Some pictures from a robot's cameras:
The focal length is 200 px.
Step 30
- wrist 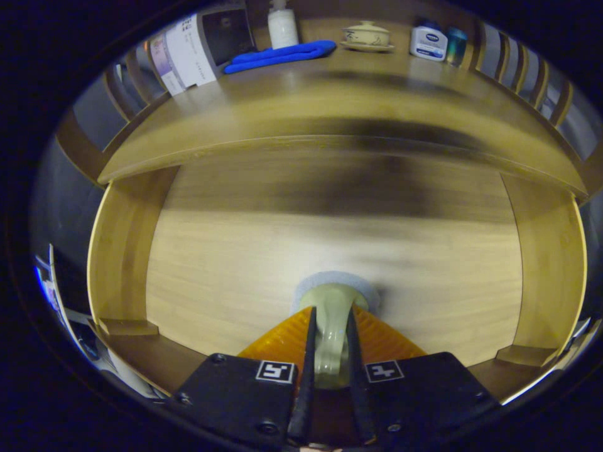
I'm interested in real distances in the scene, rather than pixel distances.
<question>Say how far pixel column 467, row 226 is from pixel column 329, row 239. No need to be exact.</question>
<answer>about 171 mm</answer>
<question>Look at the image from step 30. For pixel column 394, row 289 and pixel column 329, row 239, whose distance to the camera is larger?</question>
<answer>pixel column 329, row 239</answer>
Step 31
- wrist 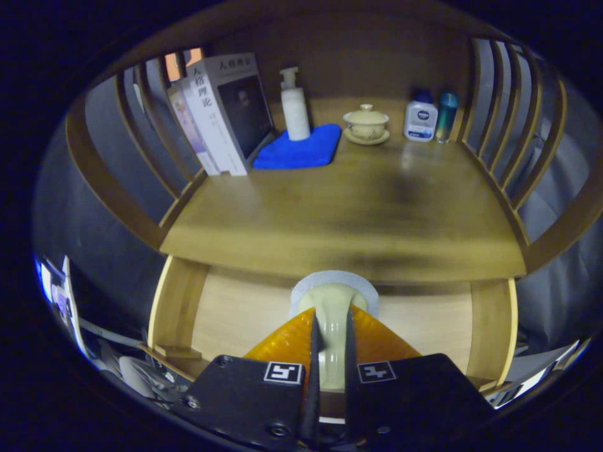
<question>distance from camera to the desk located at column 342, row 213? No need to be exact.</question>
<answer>about 241 mm</answer>
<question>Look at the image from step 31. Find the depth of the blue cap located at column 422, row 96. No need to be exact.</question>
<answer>about 233 mm</answer>
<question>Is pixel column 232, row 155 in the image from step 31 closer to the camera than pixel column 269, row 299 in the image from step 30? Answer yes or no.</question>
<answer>no</answer>
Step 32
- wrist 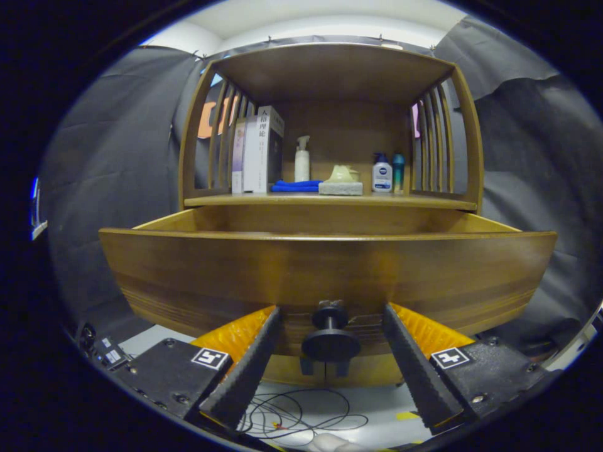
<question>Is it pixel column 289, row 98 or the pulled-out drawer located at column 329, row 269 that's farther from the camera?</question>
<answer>pixel column 289, row 98</answer>
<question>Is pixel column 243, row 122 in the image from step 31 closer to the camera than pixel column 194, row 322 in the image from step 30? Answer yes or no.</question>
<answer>no</answer>
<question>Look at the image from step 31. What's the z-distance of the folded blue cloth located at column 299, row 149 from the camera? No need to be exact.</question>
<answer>about 328 mm</answer>
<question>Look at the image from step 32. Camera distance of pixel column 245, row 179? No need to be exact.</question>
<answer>about 578 mm</answer>
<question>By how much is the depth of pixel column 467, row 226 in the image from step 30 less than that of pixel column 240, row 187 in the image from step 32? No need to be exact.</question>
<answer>396 mm</answer>
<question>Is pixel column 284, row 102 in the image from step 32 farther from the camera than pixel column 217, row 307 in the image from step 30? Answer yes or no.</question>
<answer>yes</answer>
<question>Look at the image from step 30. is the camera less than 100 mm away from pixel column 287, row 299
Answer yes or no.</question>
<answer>no</answer>
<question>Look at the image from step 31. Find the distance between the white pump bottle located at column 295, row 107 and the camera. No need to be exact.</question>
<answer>about 313 mm</answer>
